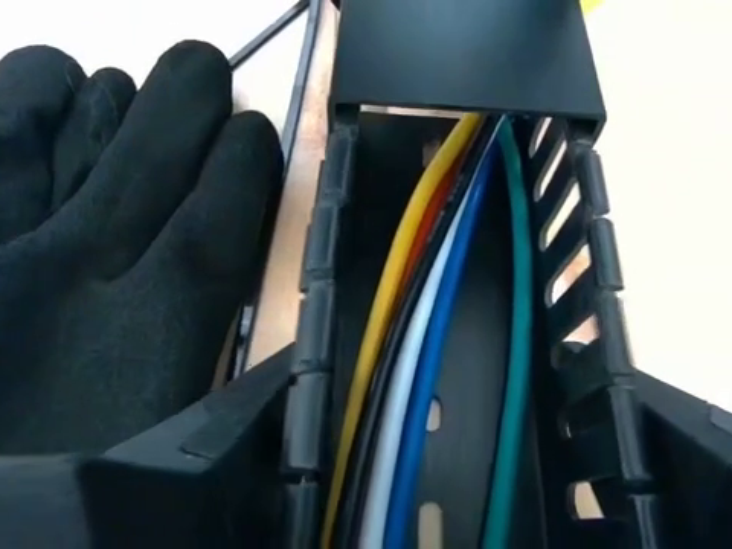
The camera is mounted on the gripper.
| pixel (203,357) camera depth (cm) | 11.0 |
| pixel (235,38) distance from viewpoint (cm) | 17.4 |
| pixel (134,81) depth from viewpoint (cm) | 15.0 |
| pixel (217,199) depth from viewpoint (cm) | 12.5 |
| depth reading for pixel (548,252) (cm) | 10.1 |
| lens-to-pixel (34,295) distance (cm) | 11.0 |
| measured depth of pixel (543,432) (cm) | 9.8 |
